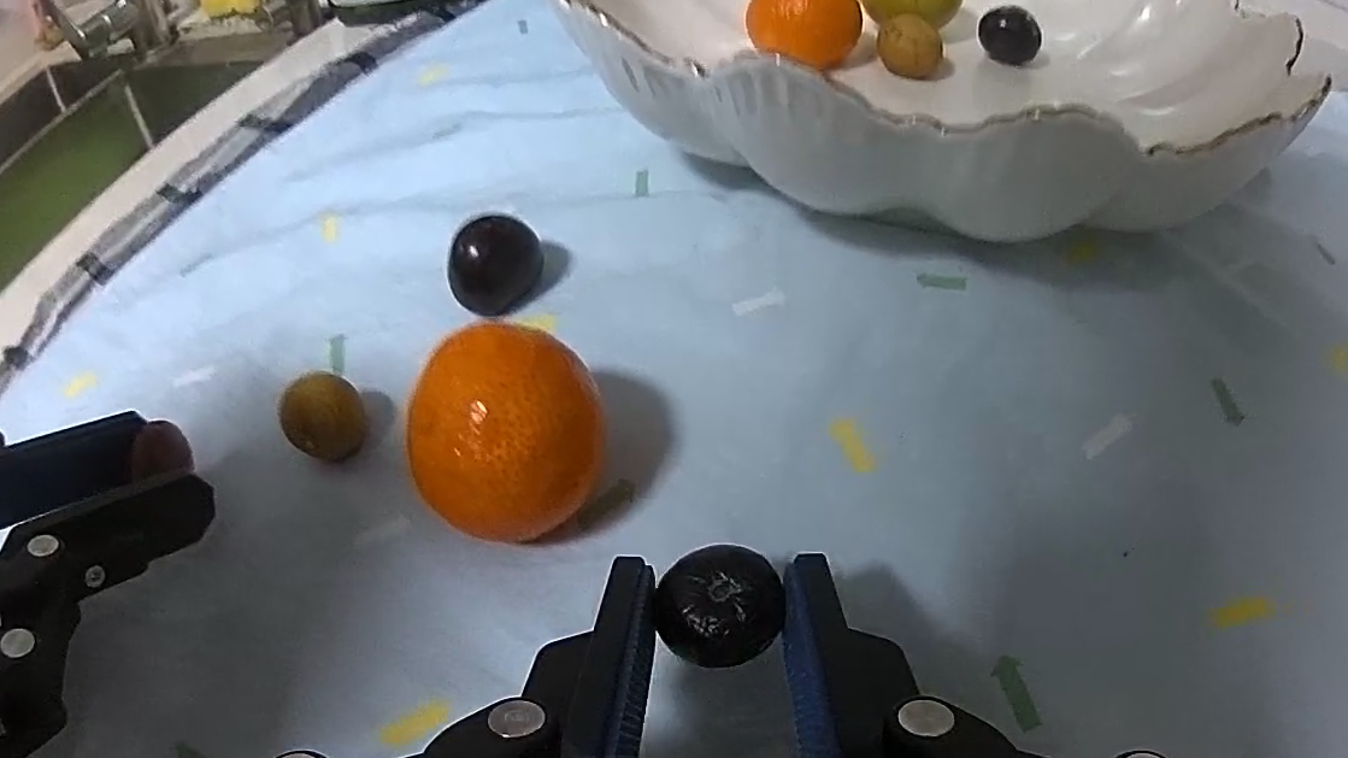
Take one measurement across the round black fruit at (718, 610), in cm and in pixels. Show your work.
Real span: about 2.0 cm
Opposite edges: (718, 545), (718, 667)
Apparent span = 667 - 545 = 122 px
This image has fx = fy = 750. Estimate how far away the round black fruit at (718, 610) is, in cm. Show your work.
Depth = focal length * real span / apparent span = 750 * 2.0 / 122 = 12.3 cm
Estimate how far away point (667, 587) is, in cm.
12.0
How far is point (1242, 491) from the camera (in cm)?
14.8
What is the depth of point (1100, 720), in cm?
11.8
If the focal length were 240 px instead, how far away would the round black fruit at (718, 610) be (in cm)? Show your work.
Depth = focal length * real span / apparent span = 240 * 2.0 / 122 = 3.9 cm
